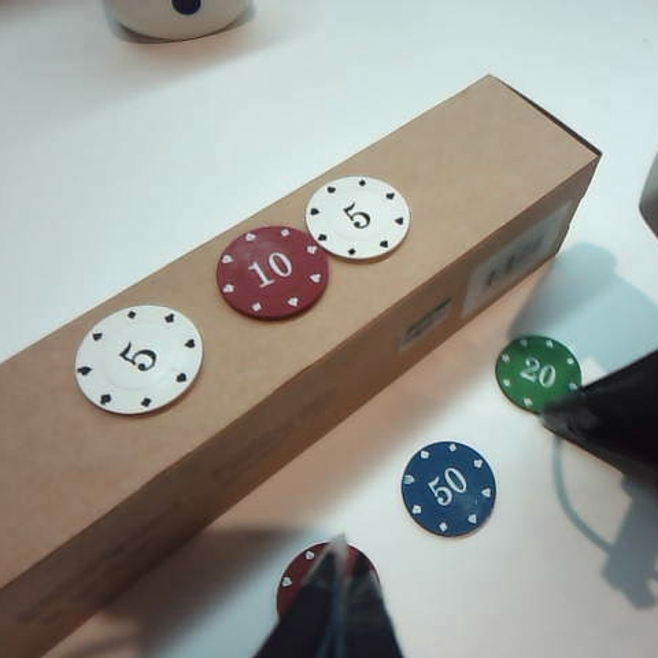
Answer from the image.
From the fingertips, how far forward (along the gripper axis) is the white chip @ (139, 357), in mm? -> 103 mm
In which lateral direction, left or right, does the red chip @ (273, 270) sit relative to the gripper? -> left
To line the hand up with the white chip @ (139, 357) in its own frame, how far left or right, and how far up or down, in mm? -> left: 75 mm; down: 24 mm
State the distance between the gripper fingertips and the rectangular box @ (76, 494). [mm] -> 119 mm
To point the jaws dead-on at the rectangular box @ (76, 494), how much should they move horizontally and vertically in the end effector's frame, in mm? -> left: 85 mm; down: 48 mm
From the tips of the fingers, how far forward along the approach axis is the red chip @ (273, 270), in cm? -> 13.4 cm
